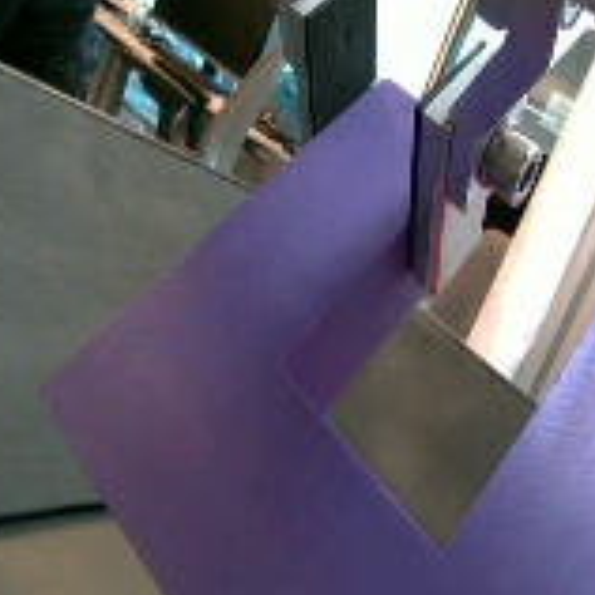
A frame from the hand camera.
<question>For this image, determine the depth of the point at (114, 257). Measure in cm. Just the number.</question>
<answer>42.2</answer>
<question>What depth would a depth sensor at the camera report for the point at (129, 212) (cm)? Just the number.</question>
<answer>44.2</answer>
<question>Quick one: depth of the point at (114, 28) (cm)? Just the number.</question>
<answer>249.4</answer>
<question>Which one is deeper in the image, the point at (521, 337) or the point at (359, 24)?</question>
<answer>point at (521, 337)</answer>
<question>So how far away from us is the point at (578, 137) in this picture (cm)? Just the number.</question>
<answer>55.8</answer>
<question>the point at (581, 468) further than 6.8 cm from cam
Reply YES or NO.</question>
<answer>YES</answer>
